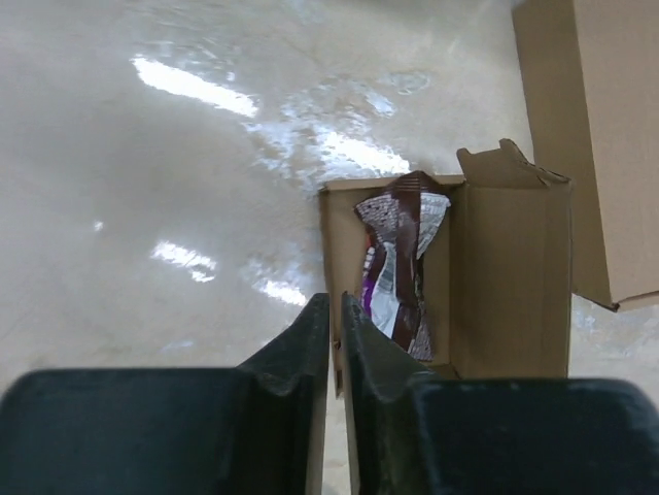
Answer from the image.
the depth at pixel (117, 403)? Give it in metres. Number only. 0.032
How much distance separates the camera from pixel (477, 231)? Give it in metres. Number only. 0.219
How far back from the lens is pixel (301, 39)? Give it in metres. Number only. 0.240
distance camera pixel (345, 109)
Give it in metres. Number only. 0.248
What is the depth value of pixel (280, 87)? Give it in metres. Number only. 0.244
